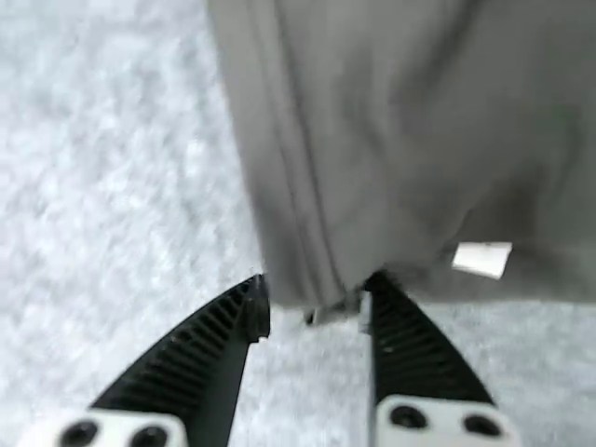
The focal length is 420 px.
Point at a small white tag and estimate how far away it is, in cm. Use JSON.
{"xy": [483, 259], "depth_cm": 12.9}
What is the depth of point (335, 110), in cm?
11.1
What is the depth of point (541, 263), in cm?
12.7
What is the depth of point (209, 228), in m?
0.131
